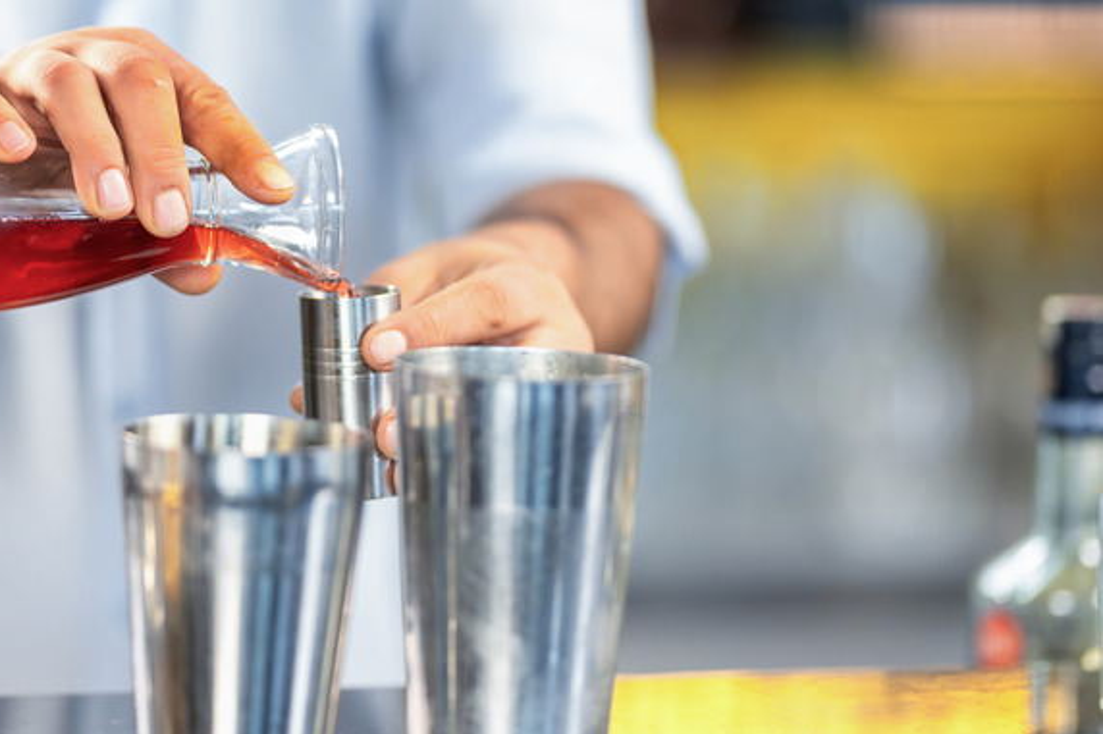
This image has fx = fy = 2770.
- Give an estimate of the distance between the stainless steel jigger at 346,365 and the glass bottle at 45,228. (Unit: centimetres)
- approx 14.0 cm
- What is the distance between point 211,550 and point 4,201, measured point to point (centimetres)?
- Approximately 21.7 cm.
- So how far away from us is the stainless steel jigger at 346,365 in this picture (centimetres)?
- About 99.0 cm.
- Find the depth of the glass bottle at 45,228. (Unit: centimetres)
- The camera is 105.1 cm from the glass bottle at 45,228.
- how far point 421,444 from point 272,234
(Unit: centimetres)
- Around 18.3 cm.
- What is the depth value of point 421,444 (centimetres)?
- About 90.9 cm.
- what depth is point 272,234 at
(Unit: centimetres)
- Depth: 106.5 cm.
